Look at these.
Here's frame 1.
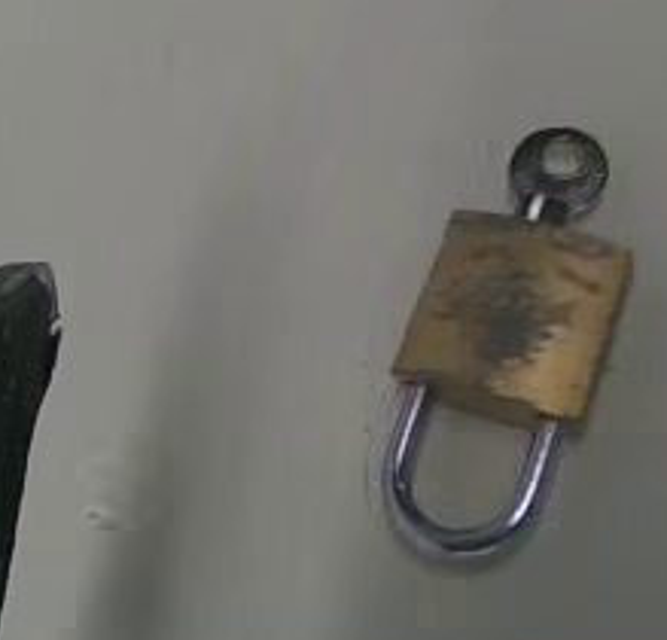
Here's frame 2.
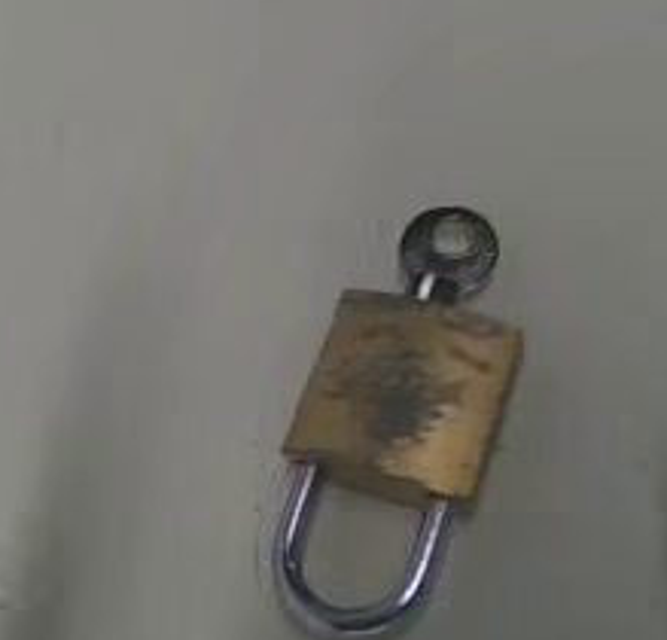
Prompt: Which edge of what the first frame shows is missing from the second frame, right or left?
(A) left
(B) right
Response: A

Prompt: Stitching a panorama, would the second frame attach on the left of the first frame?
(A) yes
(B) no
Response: B

